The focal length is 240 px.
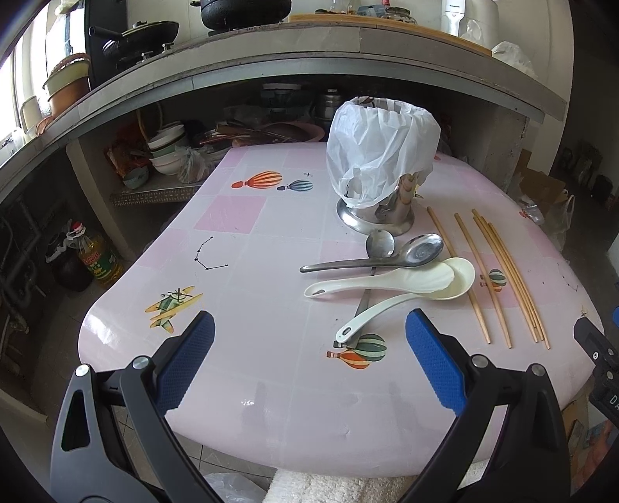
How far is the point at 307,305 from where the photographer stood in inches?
9.59

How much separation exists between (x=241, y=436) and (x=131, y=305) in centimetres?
20.1

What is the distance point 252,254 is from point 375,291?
6.14 inches

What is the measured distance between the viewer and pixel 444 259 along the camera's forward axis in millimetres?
283

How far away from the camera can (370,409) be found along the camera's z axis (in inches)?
6.25

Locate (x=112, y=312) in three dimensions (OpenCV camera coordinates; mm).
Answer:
(-243, 77, 215)

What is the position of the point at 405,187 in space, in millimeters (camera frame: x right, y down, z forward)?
(124, -82, 284)

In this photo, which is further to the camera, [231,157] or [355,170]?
[231,157]

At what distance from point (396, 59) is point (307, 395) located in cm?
52.7

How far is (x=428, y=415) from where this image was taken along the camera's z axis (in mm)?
148

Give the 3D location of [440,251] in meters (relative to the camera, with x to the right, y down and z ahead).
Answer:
(0.154, 0.000, 0.253)

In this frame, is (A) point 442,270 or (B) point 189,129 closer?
(A) point 442,270

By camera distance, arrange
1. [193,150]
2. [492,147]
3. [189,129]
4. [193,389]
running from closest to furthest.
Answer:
[193,389] → [492,147] → [193,150] → [189,129]

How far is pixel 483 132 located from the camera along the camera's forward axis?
1.528 ft

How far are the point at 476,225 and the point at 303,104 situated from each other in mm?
767

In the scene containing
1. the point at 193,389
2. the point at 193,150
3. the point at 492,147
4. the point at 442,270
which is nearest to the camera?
the point at 193,389

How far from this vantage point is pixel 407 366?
0.188 meters

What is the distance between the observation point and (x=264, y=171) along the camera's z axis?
45.1 centimetres

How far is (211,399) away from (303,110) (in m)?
0.940

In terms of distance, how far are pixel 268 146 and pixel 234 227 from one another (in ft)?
0.936

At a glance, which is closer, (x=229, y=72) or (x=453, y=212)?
(x=453, y=212)

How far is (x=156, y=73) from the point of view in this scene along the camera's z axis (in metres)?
0.339

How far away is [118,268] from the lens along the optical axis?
0.845 metres
